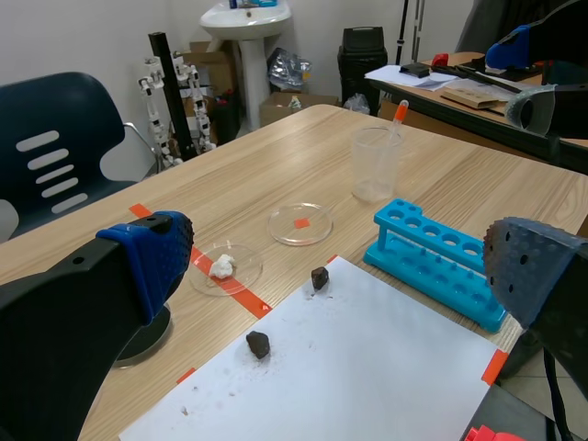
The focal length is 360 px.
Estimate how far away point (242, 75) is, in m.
2.459
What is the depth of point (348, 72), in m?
2.310
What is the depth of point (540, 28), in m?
0.282
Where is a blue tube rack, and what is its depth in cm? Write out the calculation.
Pixel: (424, 261)
Edges: (425, 292), (460, 232)
Size in the image = √((460 - 425)² + (292 - 232)²) = 69 px
Actual size ≈ 7.5 cm
Depth = focal length · actual size / size in the image = 360 · 7.5 / 69 = 39.1 cm
